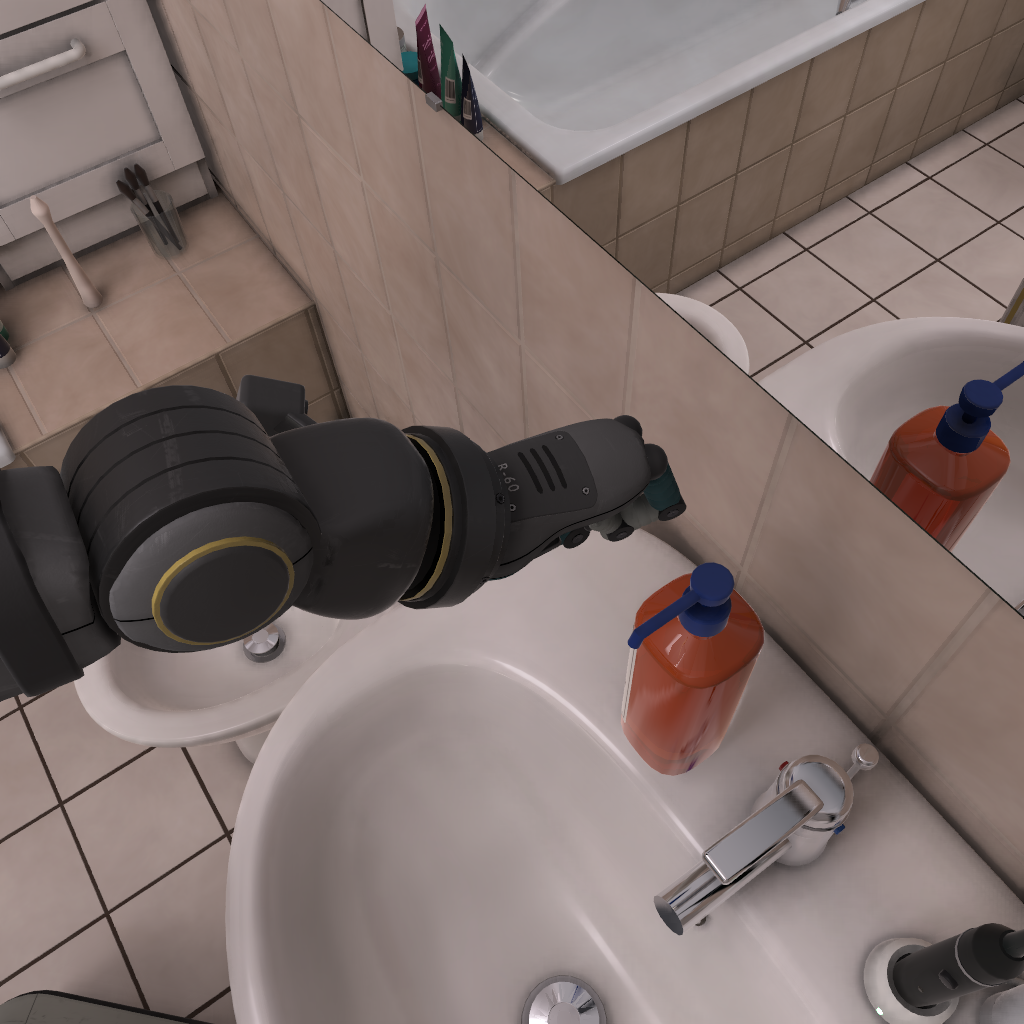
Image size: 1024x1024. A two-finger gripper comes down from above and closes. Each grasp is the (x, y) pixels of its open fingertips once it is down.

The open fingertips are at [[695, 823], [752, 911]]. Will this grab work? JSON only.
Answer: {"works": true}

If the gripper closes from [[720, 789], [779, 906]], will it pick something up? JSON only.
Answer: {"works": true}

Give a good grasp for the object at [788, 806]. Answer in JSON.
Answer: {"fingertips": [[733, 807], [778, 875]]}

